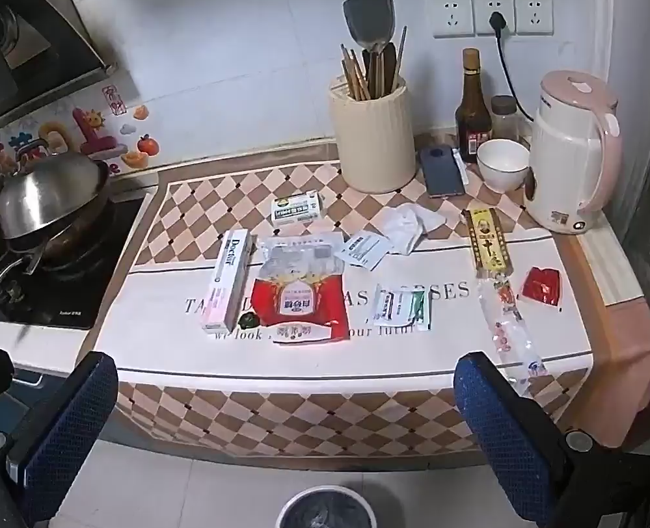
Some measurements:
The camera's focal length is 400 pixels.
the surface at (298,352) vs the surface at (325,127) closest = the surface at (298,352)
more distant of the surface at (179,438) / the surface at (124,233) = the surface at (124,233)
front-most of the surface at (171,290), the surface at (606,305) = the surface at (606,305)
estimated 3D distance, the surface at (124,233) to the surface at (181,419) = 474 mm
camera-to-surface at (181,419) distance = 661 mm
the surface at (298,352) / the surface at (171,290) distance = 294 mm
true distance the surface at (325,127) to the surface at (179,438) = 753 mm
